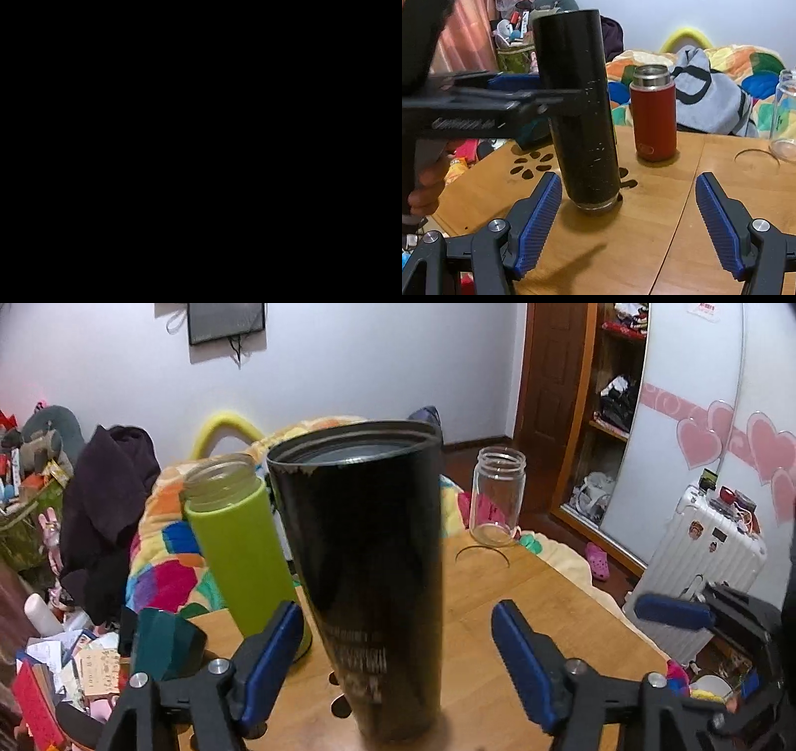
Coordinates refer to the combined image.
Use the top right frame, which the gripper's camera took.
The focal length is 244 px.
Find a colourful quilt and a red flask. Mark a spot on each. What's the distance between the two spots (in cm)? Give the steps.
Colourful quilt: pixel (742, 75), depth ≈ 81.5 cm
Red flask: pixel (654, 113), depth ≈ 30.6 cm
Offset in the image plane ≈ 41.9 cm
Depth offset = 81.5 - 30.6 = 50.9 cm
Straight-line distance = sqrt(offset in the image plane^2 + depth offset^2) = sqrt(41.9^2 + 50.9^2) = 65.9 cm
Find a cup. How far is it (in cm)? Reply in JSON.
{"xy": [587, 144], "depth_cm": 21.8}
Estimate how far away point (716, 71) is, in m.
0.657
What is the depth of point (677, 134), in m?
0.398
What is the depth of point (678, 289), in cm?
16.3
